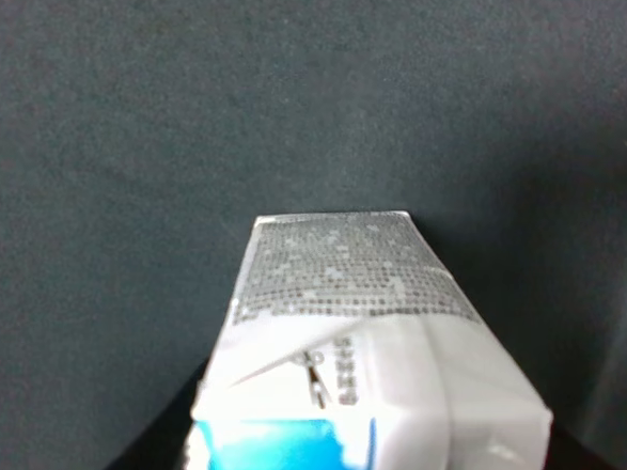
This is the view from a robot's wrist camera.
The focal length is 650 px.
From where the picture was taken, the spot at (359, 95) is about 16.9 cm away.
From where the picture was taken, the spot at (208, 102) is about 16.4 cm away.
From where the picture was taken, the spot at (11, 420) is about 17.6 cm away.
